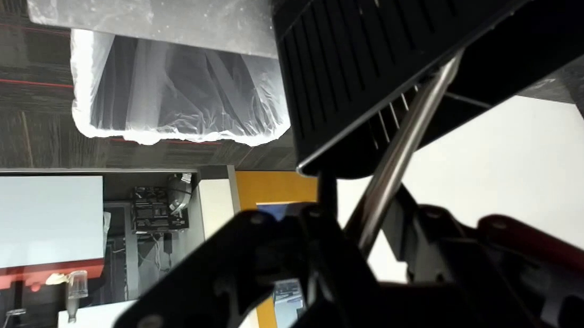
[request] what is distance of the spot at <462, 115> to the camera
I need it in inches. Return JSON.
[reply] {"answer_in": 8.1}
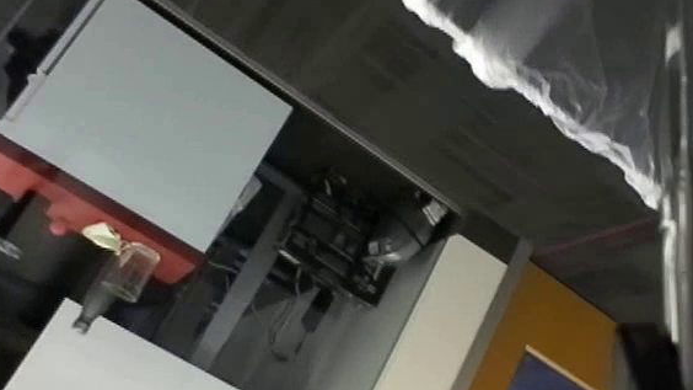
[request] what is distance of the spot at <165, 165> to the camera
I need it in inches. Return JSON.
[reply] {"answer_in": 102.8}
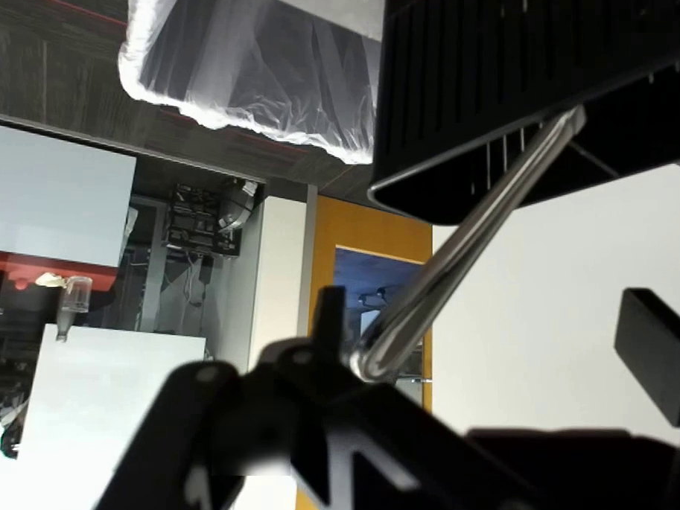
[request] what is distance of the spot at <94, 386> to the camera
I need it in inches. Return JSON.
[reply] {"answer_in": 105.4}
